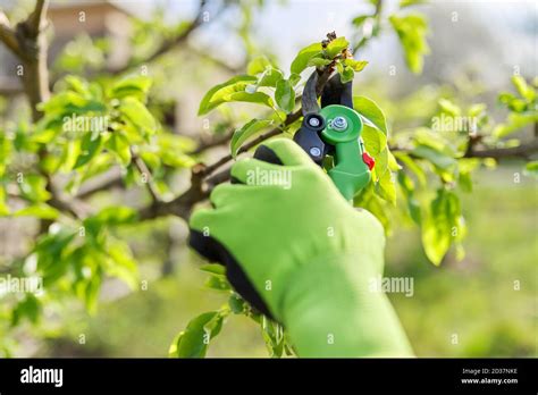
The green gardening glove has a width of 10.0 centimetres.
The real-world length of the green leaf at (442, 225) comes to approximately 8.0 centimetres.
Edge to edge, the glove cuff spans 9.8 centimetres.
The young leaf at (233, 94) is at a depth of 90.6 centimetres.
